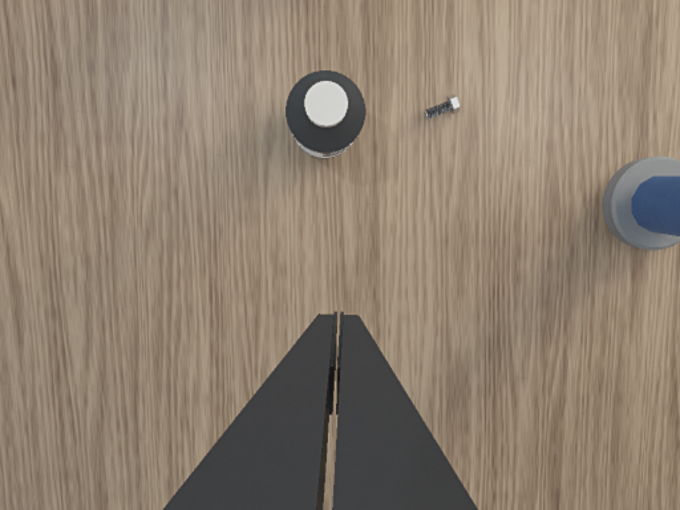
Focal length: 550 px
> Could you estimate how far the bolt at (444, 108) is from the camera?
about 51.7cm
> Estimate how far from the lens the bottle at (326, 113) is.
about 38.5cm
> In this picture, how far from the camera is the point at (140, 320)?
about 54.3cm
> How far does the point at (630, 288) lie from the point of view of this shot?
about 55.7cm
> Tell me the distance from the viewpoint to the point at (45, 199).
about 52.6cm
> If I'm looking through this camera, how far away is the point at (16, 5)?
about 50.3cm
